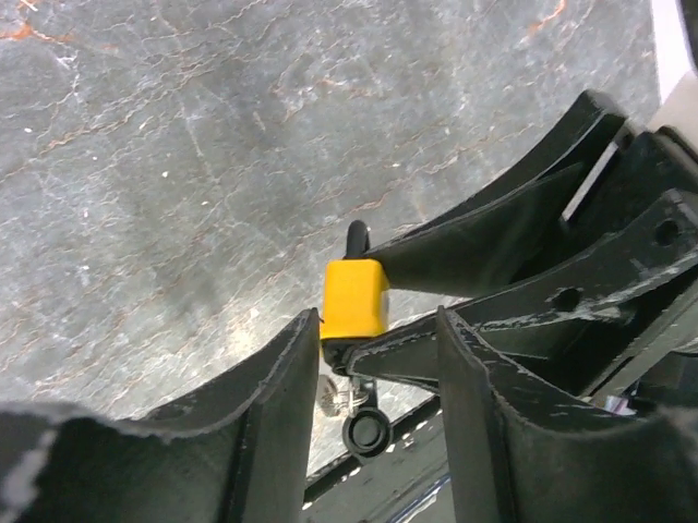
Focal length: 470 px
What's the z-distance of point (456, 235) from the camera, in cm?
19.2 centimeters

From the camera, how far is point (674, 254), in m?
0.116 meters

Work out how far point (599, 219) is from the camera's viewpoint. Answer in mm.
169 millimeters

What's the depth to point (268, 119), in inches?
11.8 inches

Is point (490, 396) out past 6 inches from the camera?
no

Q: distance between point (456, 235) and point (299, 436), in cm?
11.6 centimeters

